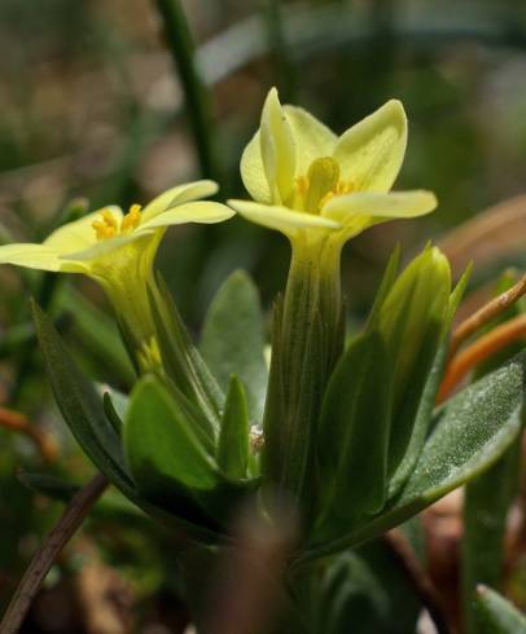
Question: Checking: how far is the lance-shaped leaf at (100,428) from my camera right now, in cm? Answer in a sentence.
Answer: The camera sees the lance-shaped leaf at (100,428) at a depth of 10.0 cm.

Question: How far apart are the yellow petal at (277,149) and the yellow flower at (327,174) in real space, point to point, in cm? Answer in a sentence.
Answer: The vector from the yellow petal at (277,149) to the yellow flower at (327,174) has a length of 0.4 cm.

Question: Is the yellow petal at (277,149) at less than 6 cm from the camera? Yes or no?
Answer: no

